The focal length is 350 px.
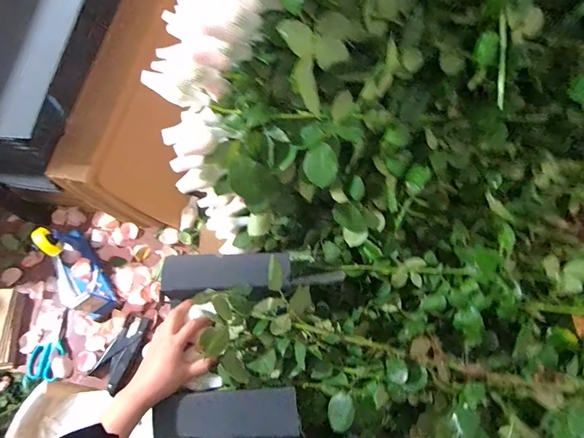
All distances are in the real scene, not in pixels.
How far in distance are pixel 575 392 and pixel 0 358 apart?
3.297 ft

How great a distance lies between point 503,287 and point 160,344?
58.2 cm

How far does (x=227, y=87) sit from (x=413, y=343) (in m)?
0.46

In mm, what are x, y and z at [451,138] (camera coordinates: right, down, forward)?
(250, -125, 571)

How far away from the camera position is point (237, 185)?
471 mm

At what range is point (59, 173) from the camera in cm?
60.9

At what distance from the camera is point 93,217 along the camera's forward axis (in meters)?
0.77

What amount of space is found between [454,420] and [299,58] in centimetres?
53.6

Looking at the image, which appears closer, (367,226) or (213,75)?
(213,75)

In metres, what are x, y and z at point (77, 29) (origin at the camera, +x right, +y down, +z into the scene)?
(-0.390, -0.343, 0.636)

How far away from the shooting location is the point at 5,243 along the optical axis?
78.4cm

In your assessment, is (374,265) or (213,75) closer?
(213,75)

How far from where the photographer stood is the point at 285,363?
0.52 metres

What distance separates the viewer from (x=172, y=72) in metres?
0.43

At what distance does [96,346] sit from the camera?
0.68 metres

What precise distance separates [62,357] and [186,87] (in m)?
0.60

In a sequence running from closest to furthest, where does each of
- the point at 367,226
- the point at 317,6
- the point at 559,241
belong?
1. the point at 317,6
2. the point at 367,226
3. the point at 559,241

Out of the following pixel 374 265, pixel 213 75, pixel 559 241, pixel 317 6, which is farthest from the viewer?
pixel 559 241

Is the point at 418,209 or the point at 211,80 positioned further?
the point at 418,209

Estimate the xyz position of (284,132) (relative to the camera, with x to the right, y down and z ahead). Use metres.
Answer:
(-0.011, -0.118, 0.489)

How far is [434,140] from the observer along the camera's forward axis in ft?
1.77

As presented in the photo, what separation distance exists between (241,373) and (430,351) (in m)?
0.30

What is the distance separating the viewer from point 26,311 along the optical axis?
70.7 cm
